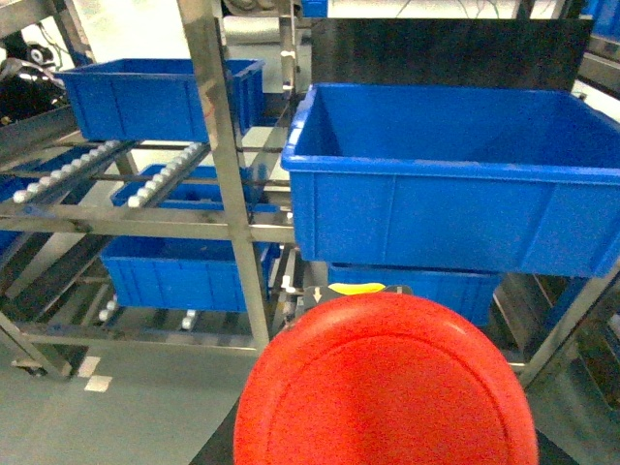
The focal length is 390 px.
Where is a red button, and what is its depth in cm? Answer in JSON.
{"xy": [387, 387], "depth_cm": 7.0}
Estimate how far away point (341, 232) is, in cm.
54.0
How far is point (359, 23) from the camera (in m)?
0.700
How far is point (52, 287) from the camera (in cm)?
111.7
